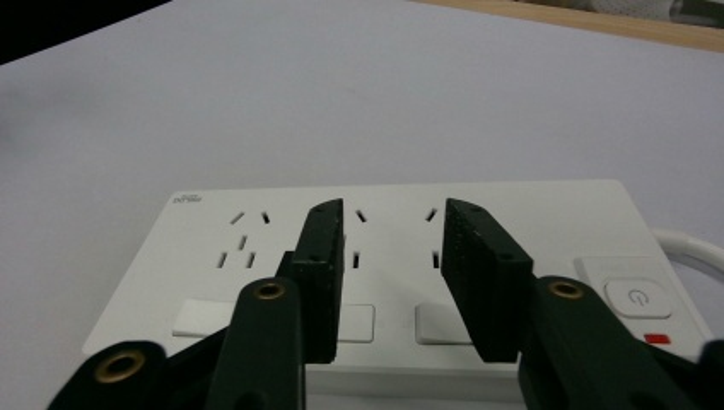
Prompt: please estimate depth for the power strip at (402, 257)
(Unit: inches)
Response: 5.7 inches.

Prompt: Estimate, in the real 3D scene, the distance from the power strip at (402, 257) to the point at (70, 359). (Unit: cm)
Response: 14.7 centimeters.

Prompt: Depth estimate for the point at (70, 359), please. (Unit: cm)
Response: 15.6 centimeters.

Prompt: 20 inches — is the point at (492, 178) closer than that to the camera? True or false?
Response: True.

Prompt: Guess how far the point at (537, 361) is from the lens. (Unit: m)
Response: 0.066 meters.

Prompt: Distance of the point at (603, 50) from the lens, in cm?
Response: 28.6 centimeters.

